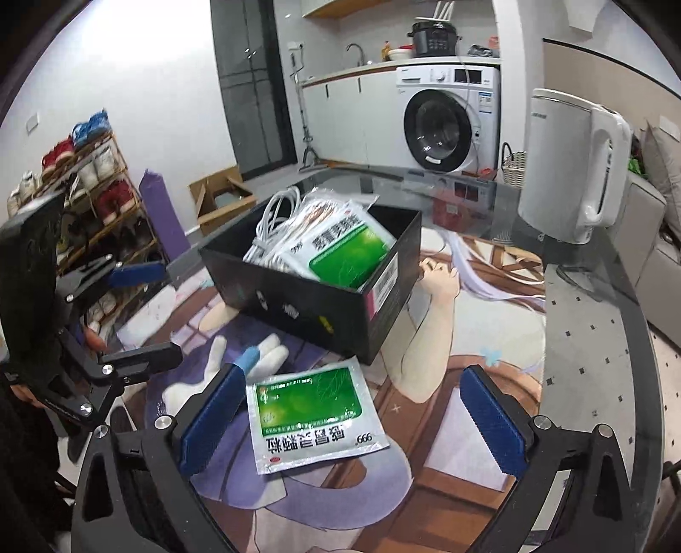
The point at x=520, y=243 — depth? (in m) 0.298 m
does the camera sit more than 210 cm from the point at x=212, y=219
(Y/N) N
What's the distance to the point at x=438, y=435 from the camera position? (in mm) 144 mm
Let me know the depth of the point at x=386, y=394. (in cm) 17.2 cm
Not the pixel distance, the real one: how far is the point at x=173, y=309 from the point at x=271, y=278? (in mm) 188 mm
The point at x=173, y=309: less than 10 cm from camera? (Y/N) N
